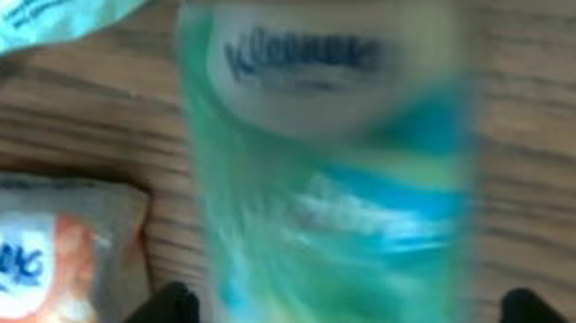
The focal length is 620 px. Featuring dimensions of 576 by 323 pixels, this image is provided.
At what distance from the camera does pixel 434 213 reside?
0.356 feet

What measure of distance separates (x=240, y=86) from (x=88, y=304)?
0.212 feet

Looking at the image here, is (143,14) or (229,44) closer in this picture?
(229,44)

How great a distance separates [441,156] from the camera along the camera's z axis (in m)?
0.106

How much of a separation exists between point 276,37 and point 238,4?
10 millimetres

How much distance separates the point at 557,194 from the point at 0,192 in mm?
128

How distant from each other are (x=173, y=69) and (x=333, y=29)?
5.9 cm

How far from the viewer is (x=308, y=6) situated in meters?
0.103

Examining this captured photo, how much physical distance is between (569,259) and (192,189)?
0.095m

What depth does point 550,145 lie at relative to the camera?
0.139 m

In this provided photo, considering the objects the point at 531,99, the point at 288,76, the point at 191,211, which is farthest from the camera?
the point at 191,211

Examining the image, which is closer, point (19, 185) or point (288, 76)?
point (288, 76)

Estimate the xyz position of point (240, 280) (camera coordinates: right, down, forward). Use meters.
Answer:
(-0.008, 0.021, 0.118)

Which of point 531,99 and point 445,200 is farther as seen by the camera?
point 531,99

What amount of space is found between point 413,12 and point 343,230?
1.57 inches

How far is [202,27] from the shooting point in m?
0.108

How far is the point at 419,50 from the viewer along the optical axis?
0.100 meters

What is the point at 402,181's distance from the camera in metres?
0.106

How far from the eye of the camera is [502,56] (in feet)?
0.440

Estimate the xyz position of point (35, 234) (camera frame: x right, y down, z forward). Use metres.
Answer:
(-0.051, 0.014, 0.136)

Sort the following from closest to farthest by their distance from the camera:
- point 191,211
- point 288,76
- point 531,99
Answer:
point 288,76 < point 531,99 < point 191,211

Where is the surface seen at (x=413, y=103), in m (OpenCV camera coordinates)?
(0.021, -0.010, 0.102)

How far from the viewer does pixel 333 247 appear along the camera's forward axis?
111 mm
